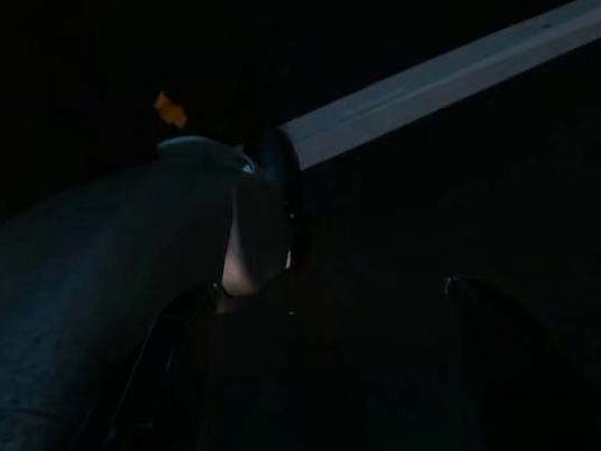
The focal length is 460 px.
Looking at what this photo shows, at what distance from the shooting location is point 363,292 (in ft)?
1.88

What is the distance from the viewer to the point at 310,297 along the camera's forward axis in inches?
22.91

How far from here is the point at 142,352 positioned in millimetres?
78

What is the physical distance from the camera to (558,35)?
20.65 inches

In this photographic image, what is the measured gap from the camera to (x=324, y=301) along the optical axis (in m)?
0.58

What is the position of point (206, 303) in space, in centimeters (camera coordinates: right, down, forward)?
(-2.1, 1.7, 10.3)

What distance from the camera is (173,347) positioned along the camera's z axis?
0.08 meters

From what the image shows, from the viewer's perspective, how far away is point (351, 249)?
57.9 centimetres

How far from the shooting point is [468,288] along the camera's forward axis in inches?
3.99

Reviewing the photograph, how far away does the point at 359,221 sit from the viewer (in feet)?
1.90

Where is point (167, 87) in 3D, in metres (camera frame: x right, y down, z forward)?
(-0.182, -0.189, 0.628)
